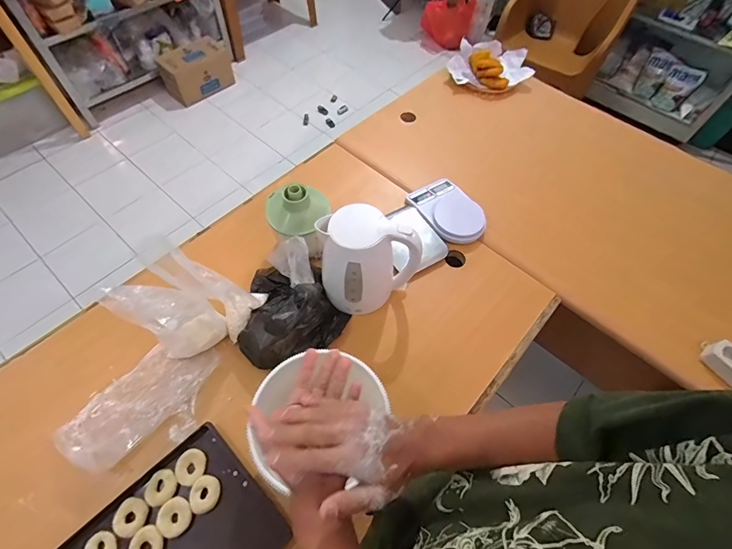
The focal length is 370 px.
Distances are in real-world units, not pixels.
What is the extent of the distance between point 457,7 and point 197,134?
168.5 cm

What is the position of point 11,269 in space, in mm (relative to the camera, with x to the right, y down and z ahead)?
(-1495, -20, 1570)

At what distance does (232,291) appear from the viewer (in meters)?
0.69

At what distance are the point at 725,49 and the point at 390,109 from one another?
2.11 meters

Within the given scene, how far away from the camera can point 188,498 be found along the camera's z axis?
61.0cm

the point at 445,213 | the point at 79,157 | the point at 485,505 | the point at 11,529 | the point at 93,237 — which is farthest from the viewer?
the point at 79,157

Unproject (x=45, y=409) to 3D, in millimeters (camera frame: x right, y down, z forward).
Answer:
(-576, 243, 669)

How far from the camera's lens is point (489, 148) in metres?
1.14

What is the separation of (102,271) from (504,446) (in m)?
1.78

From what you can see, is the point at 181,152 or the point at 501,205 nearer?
the point at 501,205

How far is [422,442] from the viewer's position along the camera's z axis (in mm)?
406

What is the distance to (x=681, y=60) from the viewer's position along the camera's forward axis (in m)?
2.02

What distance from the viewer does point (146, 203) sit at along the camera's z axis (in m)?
1.77

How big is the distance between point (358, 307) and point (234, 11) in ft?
7.17

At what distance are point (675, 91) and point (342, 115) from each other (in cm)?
184.8

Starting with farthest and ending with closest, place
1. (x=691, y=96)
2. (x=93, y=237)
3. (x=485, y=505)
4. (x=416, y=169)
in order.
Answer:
(x=691, y=96), (x=93, y=237), (x=416, y=169), (x=485, y=505)

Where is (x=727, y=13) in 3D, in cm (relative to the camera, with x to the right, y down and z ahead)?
(181.6, -131.4, 187.2)

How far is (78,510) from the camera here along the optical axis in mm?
640

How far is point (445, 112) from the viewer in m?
1.14

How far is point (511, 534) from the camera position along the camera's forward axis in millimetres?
299

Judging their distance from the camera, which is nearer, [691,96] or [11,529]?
[11,529]

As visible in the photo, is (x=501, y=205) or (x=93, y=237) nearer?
(x=501, y=205)

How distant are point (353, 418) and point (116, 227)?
175.2 centimetres
